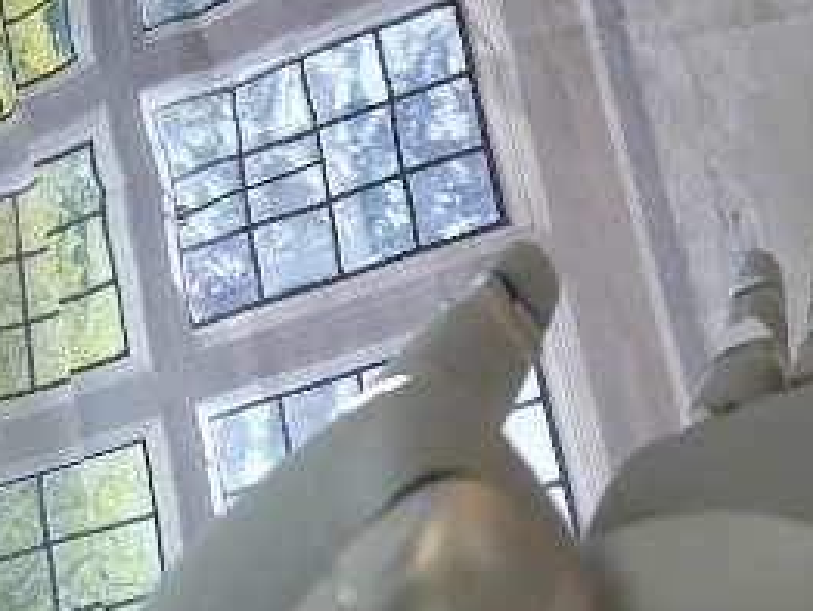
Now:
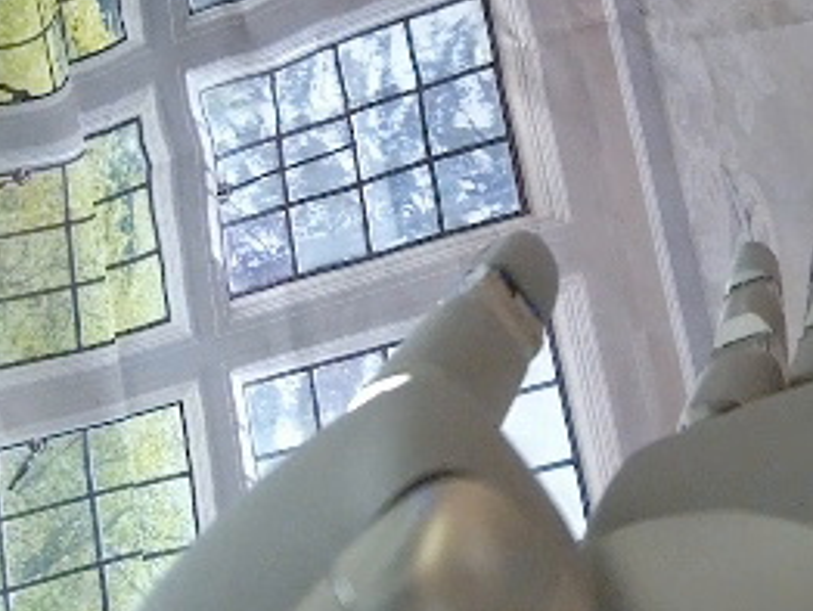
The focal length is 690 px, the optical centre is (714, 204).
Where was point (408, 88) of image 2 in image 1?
[379, 100]
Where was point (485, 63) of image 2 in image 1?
[459, 72]
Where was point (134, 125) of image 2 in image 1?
[86, 150]
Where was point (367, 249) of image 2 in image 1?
[338, 269]
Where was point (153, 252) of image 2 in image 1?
[109, 283]
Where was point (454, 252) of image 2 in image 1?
[432, 268]
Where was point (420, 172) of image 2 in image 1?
[393, 186]
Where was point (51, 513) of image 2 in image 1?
[4, 566]
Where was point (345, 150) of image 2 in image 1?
[313, 167]
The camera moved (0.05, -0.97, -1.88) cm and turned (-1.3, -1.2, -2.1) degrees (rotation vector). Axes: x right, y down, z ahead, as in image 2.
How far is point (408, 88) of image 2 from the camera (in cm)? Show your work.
In image 1: (379, 100)
Lens distortion: small, but non-square pixels can throw off triangulation
Depth by eye ≈ 55.0 cm
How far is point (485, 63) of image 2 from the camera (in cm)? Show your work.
In image 1: (459, 72)
Lens distortion: small, but non-square pixels can throw off triangulation
Depth by eye ≈ 54.2 cm
